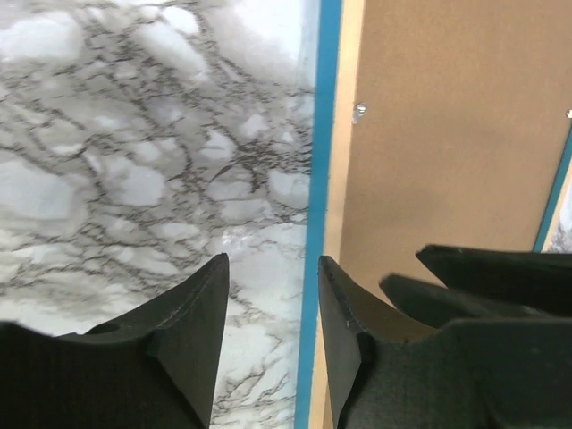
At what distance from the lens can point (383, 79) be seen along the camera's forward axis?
0.723 ft

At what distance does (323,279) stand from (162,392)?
72 millimetres

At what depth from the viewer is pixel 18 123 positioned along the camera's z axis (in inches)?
5.68

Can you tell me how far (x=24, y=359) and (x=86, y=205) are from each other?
147 millimetres

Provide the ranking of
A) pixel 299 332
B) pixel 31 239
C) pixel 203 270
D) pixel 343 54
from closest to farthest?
1. pixel 203 270
2. pixel 31 239
3. pixel 343 54
4. pixel 299 332

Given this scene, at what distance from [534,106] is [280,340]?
30.7cm

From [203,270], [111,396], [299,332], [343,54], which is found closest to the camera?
[111,396]

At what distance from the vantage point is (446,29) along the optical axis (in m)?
0.23

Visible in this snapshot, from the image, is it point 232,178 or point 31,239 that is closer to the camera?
point 31,239

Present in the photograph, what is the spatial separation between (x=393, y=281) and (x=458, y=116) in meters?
0.17

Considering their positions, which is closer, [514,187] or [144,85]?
[144,85]

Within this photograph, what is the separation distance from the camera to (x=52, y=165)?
0.509 feet

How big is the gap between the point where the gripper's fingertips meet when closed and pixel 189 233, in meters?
0.07

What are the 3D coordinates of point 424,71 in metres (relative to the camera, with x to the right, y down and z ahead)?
(0.091, -0.099, 0.235)

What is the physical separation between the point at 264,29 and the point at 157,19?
5.4 centimetres

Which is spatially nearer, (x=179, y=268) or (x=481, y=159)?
(x=179, y=268)

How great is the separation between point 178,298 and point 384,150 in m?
0.19

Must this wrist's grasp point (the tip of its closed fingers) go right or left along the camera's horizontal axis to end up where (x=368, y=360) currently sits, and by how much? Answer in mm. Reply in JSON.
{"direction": "right", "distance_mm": 21}

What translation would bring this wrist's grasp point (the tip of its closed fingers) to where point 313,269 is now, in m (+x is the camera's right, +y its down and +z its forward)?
(0.024, 0.017, 0.101)

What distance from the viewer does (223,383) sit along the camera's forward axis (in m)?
0.25

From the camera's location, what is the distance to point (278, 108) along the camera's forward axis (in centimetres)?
20.2

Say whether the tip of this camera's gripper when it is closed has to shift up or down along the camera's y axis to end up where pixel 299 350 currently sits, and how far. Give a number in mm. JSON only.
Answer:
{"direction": "down", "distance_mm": 86}

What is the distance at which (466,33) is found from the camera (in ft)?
0.80

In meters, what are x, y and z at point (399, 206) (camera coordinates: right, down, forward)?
(0.085, -0.009, 0.268)

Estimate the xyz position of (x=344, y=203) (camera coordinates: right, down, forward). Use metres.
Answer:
(0.038, -0.010, 0.238)

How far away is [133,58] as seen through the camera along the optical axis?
0.16 m

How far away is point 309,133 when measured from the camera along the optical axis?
21.8 cm
